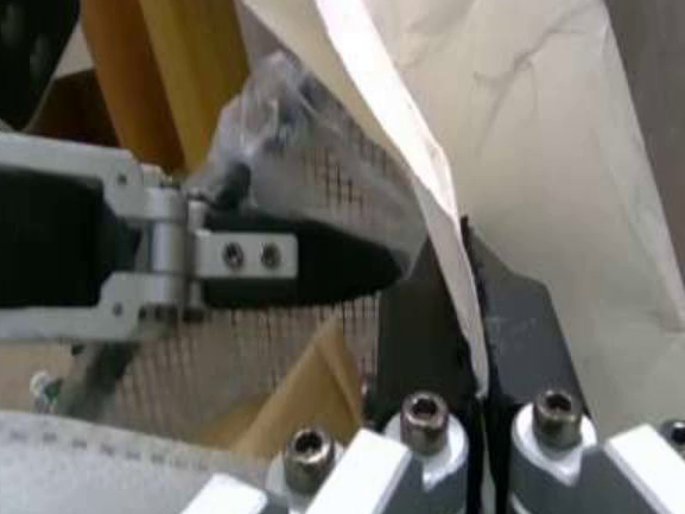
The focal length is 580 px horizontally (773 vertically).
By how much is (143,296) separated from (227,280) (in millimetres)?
22

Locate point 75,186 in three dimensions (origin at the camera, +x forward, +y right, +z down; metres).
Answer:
(0.150, -0.065, -0.013)

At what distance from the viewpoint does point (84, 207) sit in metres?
0.15

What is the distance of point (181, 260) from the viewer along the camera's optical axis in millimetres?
158

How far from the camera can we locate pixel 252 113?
0.575ft

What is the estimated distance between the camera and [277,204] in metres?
0.18

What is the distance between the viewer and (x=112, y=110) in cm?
155.1

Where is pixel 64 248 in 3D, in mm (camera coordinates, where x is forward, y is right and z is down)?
(149, -67, -1)

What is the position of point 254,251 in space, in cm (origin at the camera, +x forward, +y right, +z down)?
(16.7, -2.4, -0.1)

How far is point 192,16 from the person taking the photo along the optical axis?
1.60 m

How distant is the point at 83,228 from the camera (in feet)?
0.50

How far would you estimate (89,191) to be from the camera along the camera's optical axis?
152 mm

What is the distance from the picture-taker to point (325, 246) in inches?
6.81
